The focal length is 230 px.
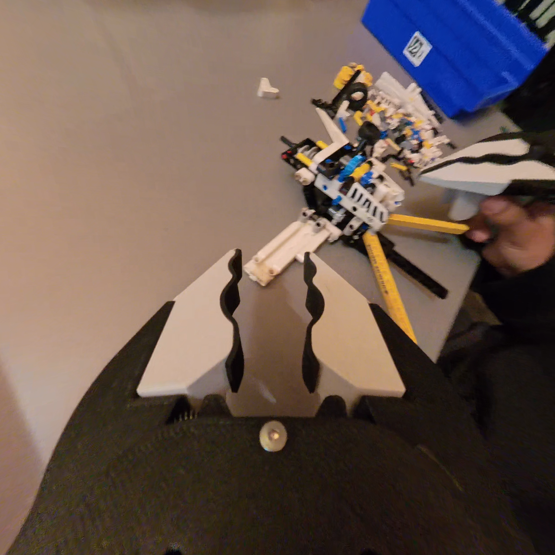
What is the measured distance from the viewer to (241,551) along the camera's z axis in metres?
0.037

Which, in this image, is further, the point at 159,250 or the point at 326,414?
the point at 159,250

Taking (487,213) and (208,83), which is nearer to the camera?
(487,213)

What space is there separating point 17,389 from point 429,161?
1.560ft

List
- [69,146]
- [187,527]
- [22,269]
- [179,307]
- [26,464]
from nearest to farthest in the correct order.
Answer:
[187,527] → [179,307] → [26,464] → [22,269] → [69,146]

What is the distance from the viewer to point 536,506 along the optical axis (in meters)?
0.163

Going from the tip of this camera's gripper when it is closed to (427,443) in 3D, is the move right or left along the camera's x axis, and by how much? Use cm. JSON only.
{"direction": "right", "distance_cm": 3.4}

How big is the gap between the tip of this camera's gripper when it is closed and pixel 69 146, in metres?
0.187

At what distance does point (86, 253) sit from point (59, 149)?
0.092 metres

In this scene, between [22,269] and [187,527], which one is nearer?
[187,527]

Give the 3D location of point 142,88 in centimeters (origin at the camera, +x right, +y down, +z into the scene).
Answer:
(-13.1, -18.4, 22.6)

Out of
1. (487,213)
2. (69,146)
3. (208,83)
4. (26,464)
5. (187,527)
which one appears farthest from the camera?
(208,83)

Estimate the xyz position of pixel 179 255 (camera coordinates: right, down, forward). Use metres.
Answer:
(-0.076, -0.017, 0.180)

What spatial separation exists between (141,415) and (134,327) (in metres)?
0.113

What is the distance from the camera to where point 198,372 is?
2.64 inches

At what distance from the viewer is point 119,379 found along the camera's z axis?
0.213 feet

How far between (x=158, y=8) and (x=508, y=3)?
5.747 ft

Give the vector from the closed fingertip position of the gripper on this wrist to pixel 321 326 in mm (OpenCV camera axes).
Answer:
(15, 32, -70)

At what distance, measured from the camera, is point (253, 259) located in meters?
0.192

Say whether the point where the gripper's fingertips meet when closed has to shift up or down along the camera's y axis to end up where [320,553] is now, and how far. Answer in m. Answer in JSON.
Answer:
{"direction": "down", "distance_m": 0.058}

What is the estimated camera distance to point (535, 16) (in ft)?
7.562

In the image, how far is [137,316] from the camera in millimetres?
156

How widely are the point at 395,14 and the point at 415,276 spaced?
1.674ft

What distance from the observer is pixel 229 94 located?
263 mm

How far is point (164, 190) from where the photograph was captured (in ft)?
0.641

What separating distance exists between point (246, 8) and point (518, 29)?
51.5 cm

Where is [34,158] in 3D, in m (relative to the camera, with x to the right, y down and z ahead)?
(-0.177, -0.087, 0.170)
